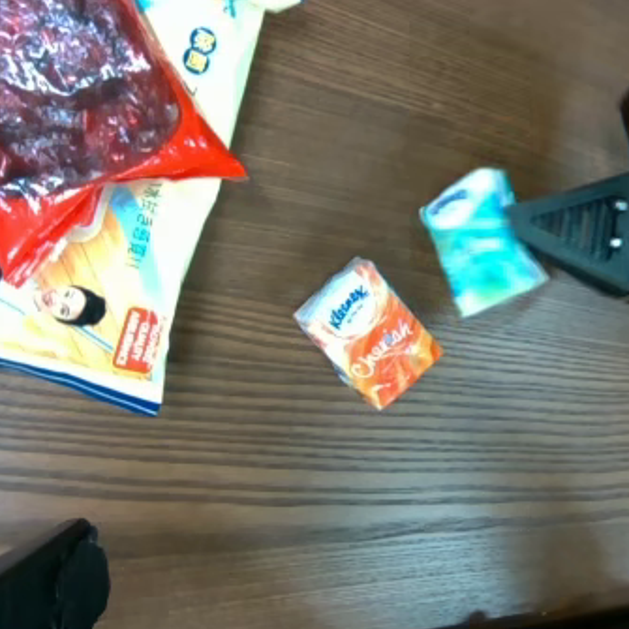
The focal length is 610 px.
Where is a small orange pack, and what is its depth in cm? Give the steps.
Pixel: (357, 322)
Endpoints: (327, 284), (410, 385)
Size in the image = sqrt((410 - 327)**2 + (385 - 284)**2) = 131 px
True size ~ 7.4 cm
Depth = focal length * true size / size in the image = 610 * 7.4 / 131 = 34.5 cm
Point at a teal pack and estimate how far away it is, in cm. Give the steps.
Pixel: (494, 271)
Endpoints: (458, 183), (505, 298)
Size in the image = sqrt((505 - 458)**2 + (298 - 183)**2) = 124 px
True size ~ 7.1 cm
Depth = focal length * true size / size in the image = 610 * 7.1 / 124 = 34.9 cm
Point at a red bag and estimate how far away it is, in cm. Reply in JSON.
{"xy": [30, 79], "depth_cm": 22.2}
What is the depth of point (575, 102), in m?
0.403
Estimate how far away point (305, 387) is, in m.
0.354
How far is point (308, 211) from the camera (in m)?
0.336
